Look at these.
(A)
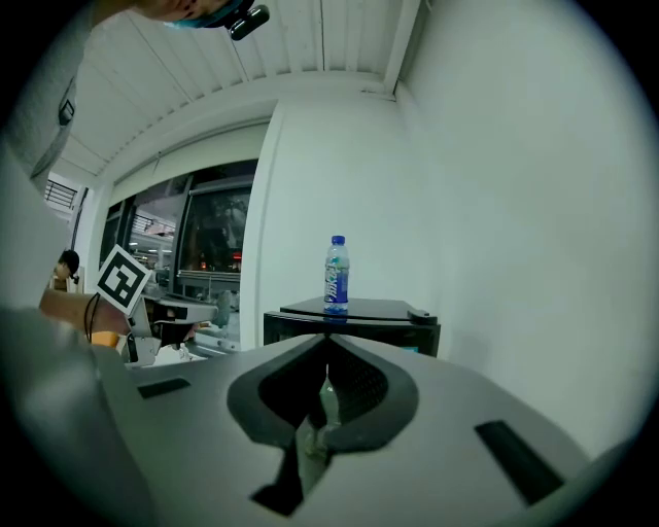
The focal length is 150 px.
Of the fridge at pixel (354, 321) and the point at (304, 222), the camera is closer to the fridge at pixel (354, 321).
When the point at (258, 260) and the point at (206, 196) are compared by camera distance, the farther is the point at (206, 196).
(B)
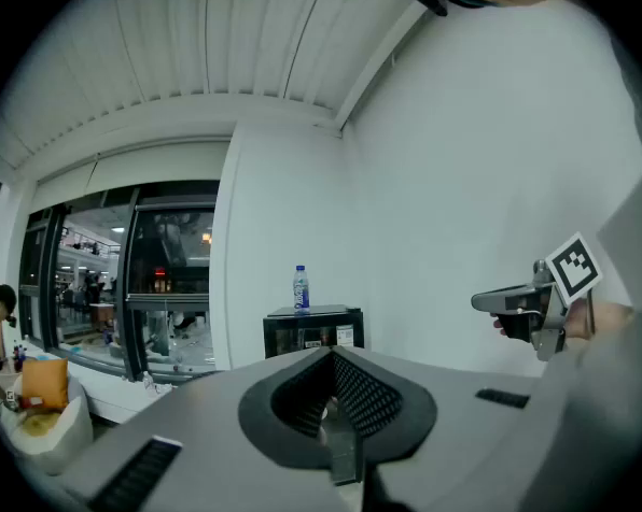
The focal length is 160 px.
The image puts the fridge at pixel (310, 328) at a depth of 56.2 centimetres.
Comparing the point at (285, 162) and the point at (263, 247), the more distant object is the point at (285, 162).
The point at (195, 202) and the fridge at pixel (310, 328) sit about 139.6 centimetres from each other.
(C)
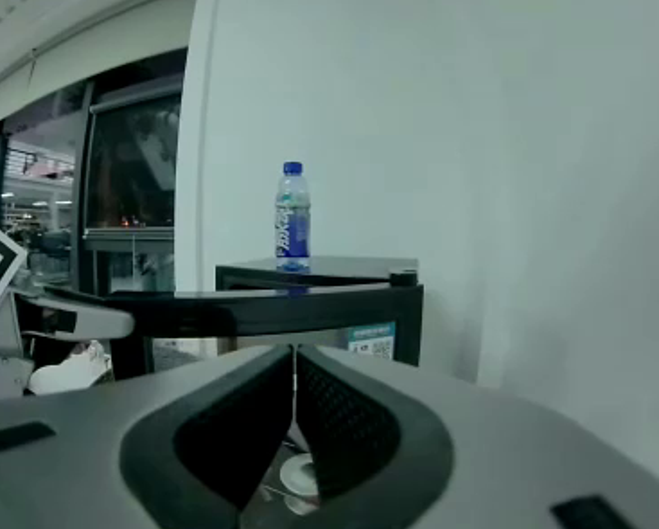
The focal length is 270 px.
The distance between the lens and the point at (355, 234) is 84.0 centimetres.
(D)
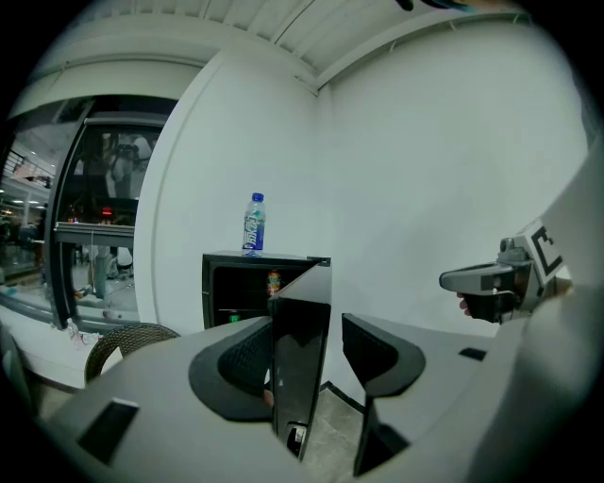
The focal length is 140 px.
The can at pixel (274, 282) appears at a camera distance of 57.6 centimetres.
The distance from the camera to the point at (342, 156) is 89.4 centimetres.
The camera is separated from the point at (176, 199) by 53.7 centimetres.
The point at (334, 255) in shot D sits 89.6 centimetres from the camera.
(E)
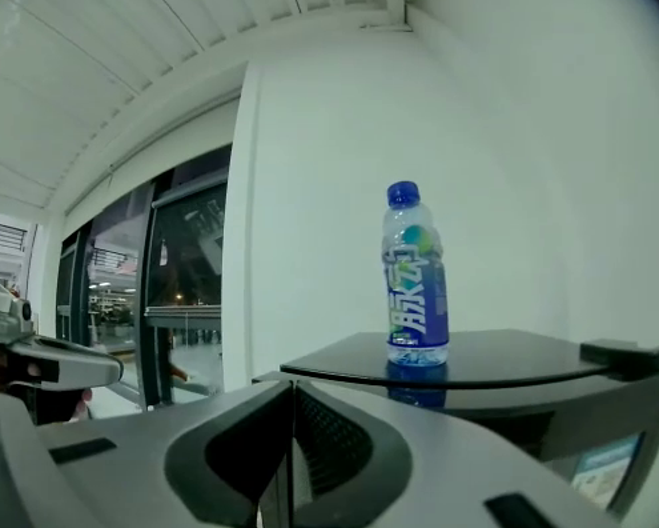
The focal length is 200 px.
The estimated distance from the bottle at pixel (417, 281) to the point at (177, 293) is 129.1 centimetres.
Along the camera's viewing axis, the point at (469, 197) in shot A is 50.9 centimetres out.
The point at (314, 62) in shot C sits 78.2 centimetres from the camera.
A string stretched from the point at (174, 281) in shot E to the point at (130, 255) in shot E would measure 68.7 centimetres.
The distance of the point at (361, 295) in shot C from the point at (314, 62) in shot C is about 87.1 centimetres.
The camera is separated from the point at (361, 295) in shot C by 33.3 centimetres.
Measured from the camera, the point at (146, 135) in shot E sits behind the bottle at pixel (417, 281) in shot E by 101.1 centimetres.
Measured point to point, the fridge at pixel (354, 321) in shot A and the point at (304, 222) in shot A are 62.5 centimetres apart.
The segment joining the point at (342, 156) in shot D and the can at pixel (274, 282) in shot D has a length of 92.6 centimetres.
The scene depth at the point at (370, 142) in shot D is 73.2 centimetres.
